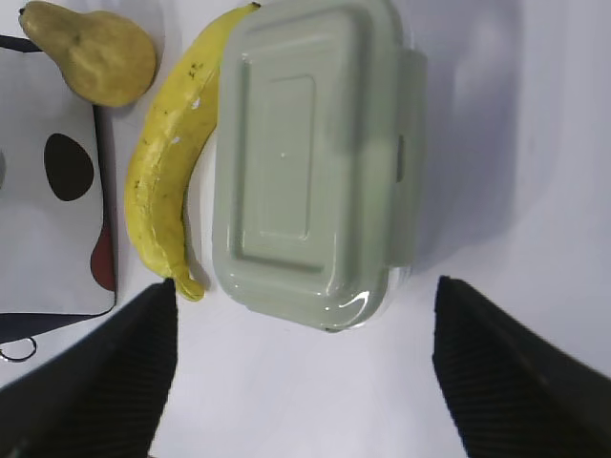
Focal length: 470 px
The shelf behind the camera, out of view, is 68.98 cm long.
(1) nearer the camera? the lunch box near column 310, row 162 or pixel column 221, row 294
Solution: lunch box near column 310, row 162
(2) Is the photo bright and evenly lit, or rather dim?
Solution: Rather dim, with soft shadows
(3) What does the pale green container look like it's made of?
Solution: Smooth plastic
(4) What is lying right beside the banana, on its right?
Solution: A pale green container
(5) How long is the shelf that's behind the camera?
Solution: The shelf behind the camera is 68.98 cm long.
